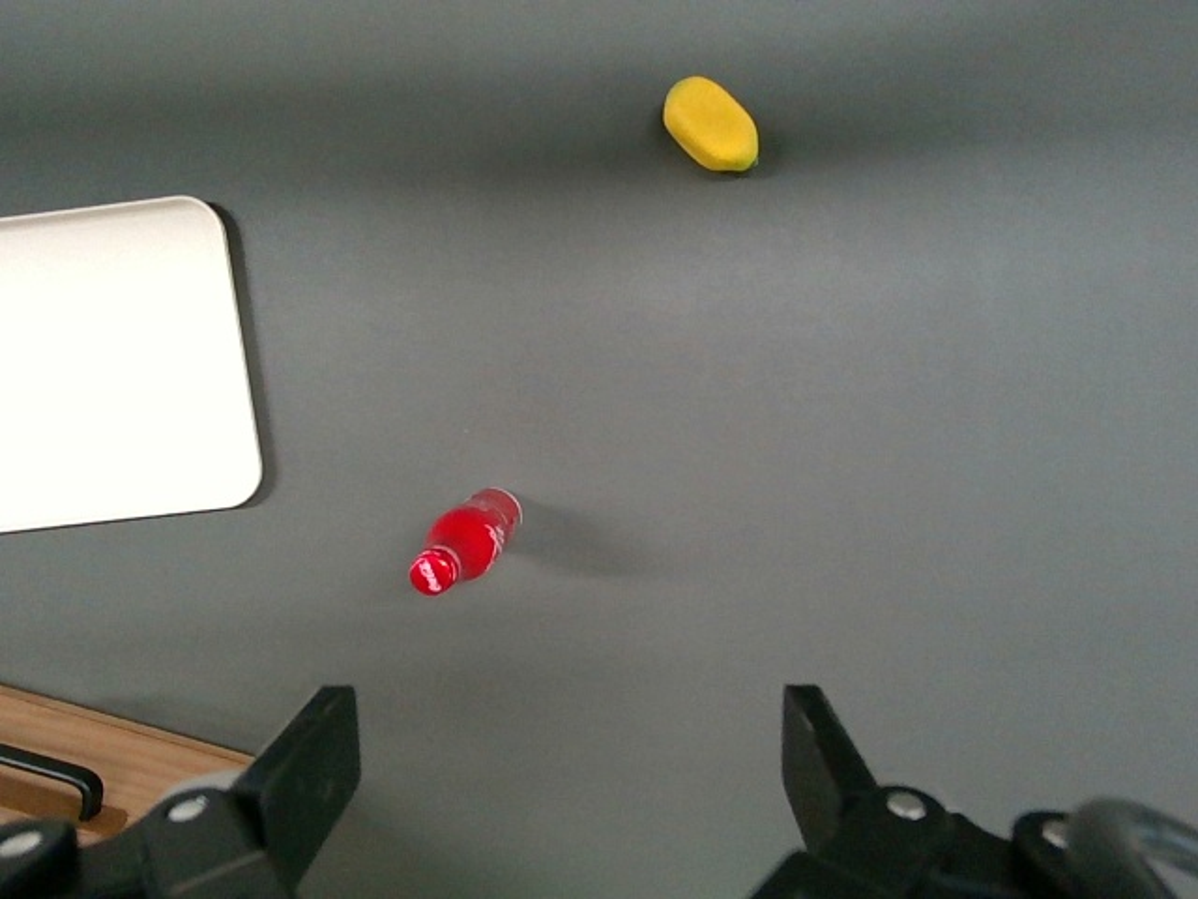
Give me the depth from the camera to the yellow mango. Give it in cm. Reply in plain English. The yellow mango is at a depth of 54.6 cm.
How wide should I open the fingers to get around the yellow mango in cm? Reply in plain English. Width-wise, the yellow mango comes in at 4.8 cm.
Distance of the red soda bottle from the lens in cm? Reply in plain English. The estimated depth of the red soda bottle from the camera is 48.6 cm.
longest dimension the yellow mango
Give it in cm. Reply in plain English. The estimate for the length of the yellow mango is 8.4 cm.
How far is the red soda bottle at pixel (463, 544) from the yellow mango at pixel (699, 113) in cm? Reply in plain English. Straight-line distance, the red soda bottle at pixel (463, 544) to the yellow mango at pixel (699, 113): 35.3 cm.
